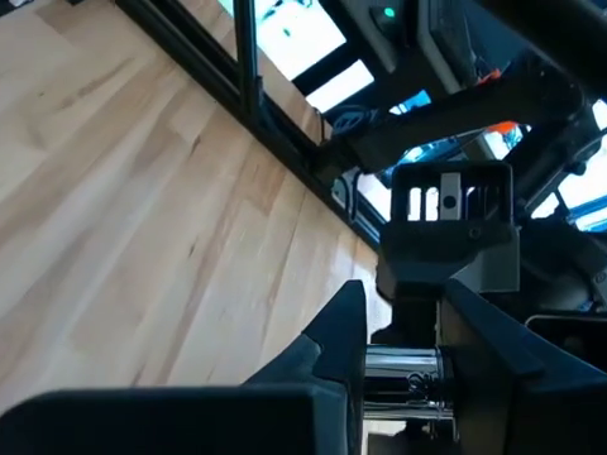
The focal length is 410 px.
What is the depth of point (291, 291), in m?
0.522
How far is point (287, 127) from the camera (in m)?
0.621
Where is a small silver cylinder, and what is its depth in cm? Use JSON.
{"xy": [404, 377], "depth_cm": 9.1}
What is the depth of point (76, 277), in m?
0.324
